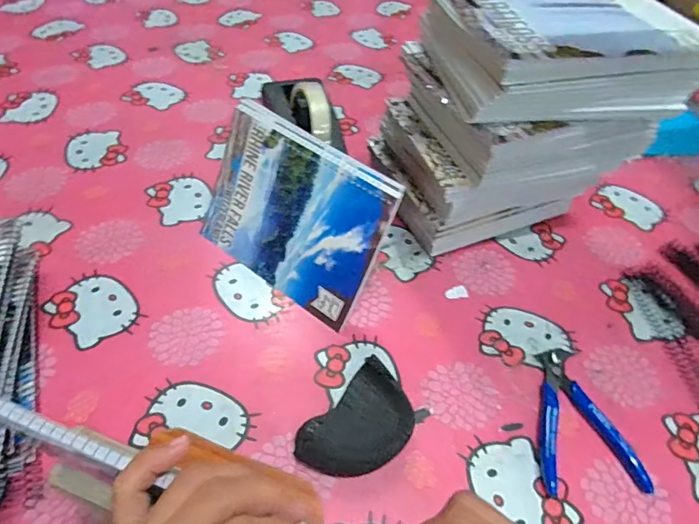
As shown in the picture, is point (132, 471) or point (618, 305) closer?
point (132, 471)

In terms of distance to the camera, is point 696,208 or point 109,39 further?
point 109,39

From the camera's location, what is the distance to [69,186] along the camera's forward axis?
1.759 ft

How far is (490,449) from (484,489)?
0.034 metres

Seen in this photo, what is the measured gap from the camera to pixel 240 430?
14.81 inches

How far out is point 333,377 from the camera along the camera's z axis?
0.416 meters

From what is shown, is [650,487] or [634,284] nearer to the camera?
[650,487]

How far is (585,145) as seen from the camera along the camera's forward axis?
44.2 cm

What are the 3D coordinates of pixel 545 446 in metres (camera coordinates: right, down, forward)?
(0.159, 0.152, 0.388)

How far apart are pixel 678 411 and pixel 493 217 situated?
0.797 ft

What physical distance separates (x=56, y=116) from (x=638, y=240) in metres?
0.772

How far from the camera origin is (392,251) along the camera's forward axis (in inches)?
20.47

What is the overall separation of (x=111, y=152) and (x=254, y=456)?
0.437 m

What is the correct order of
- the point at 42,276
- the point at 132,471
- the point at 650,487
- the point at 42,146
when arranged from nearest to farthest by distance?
1. the point at 132,471
2. the point at 650,487
3. the point at 42,276
4. the point at 42,146

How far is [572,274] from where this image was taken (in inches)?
20.69

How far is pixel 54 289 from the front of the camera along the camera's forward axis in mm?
437

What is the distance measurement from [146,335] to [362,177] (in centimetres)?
24.9

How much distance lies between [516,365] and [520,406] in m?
0.039

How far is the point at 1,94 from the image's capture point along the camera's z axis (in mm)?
650

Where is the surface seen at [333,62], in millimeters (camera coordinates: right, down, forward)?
(-28, -343, 794)

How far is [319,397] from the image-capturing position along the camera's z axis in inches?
15.85

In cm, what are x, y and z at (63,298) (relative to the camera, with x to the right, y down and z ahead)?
(-28.1, 3.6, 43.4)

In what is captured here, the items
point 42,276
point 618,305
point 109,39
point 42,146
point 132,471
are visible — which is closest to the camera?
point 132,471
